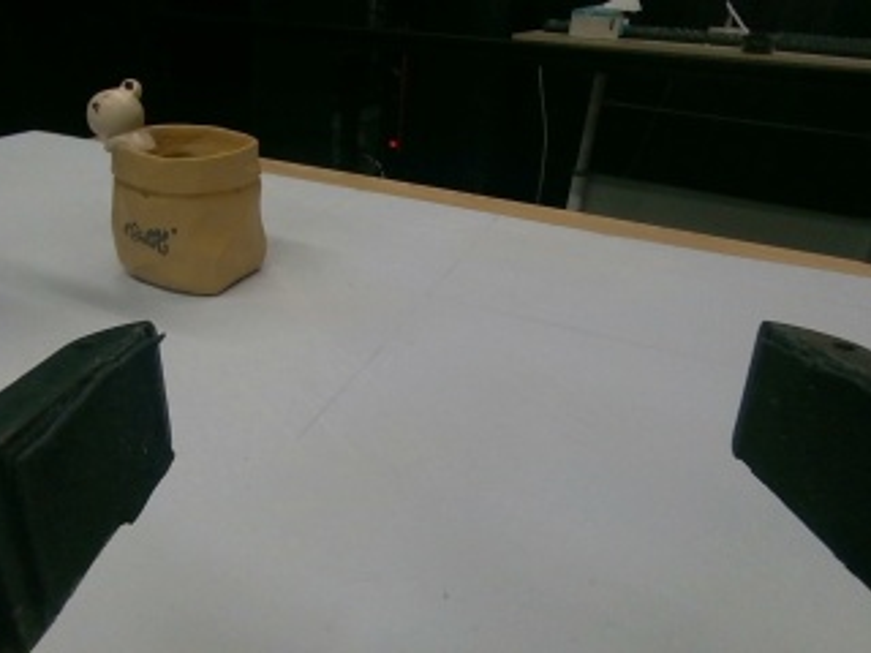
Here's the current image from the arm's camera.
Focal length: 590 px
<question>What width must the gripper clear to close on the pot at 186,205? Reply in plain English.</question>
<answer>A gripper closing on the pot at 186,205 needs an opening of about 7.8 centimeters.</answer>
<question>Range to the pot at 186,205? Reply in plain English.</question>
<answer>The range from the camera to the pot at 186,205 is 29.8 centimeters.</answer>
